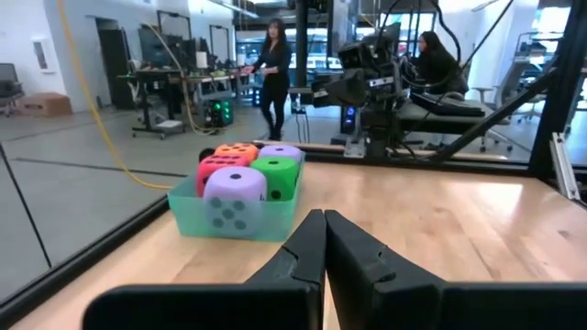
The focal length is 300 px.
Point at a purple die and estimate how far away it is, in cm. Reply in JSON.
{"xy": [235, 191], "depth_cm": 38.6}
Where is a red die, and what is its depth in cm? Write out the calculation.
Location: (215, 161)
Opposite edges: (195, 182), (236, 155)
Size in the image = sqrt((236 - 195)^2 + (182 - 155)^2) = 49 px
Actual size: about 8.0 cm
Depth = focal length * actual size / size in the image = 300 * 8.0 / 49 = 49.0 cm
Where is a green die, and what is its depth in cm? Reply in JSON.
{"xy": [278, 168], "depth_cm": 46.3}
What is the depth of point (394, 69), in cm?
52.5
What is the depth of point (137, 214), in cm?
45.8
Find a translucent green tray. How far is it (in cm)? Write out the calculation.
Location: (268, 216)
Opposite edges: (175, 216), (297, 200)
Size in the image = sqrt((297 - 175)^2 + (216 - 200)^2) = 123 px
Actual size: about 17.6 cm
Depth = focal length * actual size / size in the image = 300 * 17.6 / 123 = 42.9 cm
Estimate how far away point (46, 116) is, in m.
5.255
